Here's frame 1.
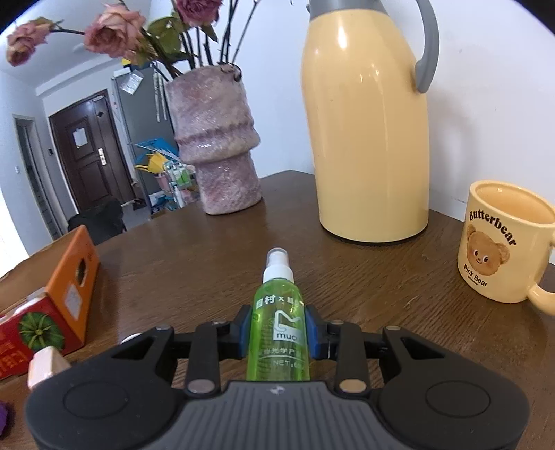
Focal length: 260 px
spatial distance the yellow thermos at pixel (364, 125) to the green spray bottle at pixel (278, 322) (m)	0.188
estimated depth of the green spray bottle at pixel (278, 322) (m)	0.121
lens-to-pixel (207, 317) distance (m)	0.216
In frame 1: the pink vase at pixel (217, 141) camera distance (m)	0.344
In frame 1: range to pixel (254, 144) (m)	0.378
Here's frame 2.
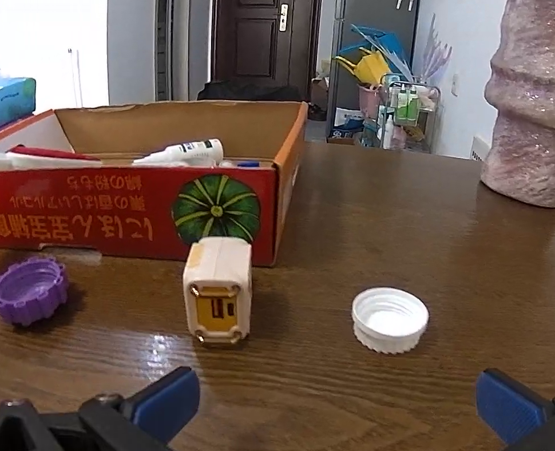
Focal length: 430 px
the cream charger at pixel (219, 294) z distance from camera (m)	0.202
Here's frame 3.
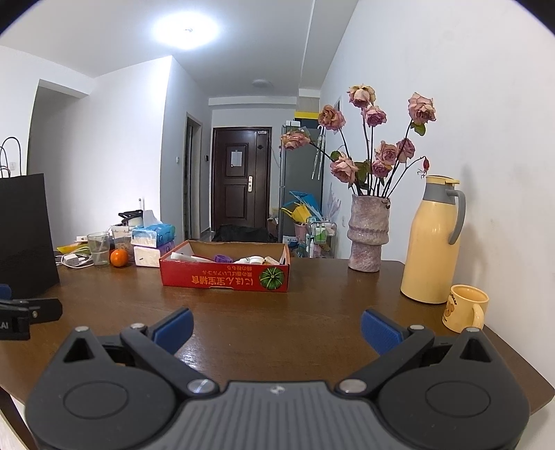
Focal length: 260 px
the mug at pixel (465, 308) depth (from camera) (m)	0.402
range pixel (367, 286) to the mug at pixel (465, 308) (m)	0.297
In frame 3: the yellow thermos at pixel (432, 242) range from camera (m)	0.530
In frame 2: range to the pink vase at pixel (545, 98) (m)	0.346
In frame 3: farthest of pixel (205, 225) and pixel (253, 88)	pixel (205, 225)
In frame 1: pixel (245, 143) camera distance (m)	0.364
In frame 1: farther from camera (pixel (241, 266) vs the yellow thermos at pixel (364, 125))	pixel (241, 266)
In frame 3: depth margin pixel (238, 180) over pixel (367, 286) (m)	4.197
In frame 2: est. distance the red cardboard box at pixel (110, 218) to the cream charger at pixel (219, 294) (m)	0.123
